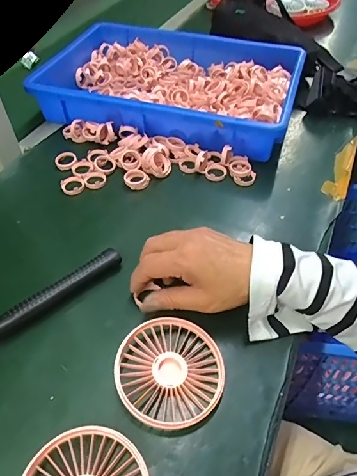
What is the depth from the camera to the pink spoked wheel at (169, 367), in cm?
30.8
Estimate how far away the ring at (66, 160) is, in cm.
49.1
